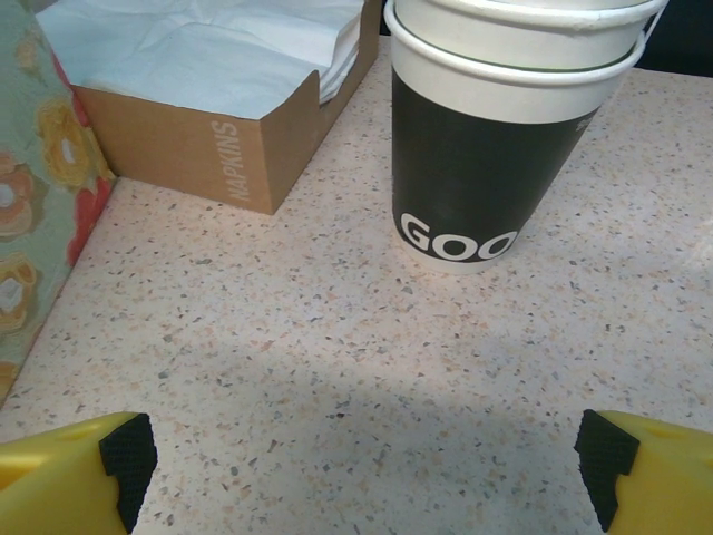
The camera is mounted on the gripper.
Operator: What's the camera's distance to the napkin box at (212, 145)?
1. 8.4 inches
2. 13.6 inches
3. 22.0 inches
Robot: 1.
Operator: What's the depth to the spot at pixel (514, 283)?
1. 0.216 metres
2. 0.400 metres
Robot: 1.
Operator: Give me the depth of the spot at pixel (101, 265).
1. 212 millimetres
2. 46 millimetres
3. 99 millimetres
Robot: 1.
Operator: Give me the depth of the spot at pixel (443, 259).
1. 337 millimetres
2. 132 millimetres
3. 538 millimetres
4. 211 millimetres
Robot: 4.
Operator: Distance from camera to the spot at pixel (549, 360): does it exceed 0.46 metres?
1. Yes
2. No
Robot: 2.
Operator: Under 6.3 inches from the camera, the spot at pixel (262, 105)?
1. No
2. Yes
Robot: 1.
